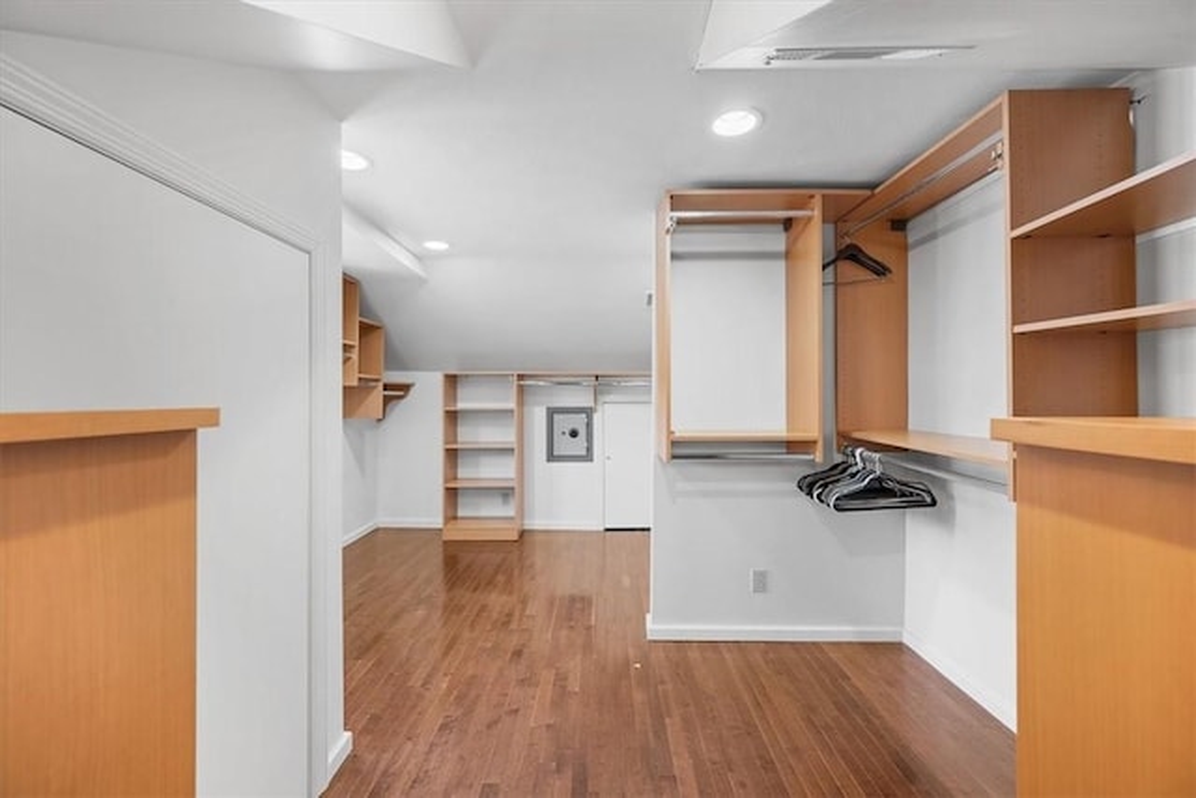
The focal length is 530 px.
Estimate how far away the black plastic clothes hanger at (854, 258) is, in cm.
283.4
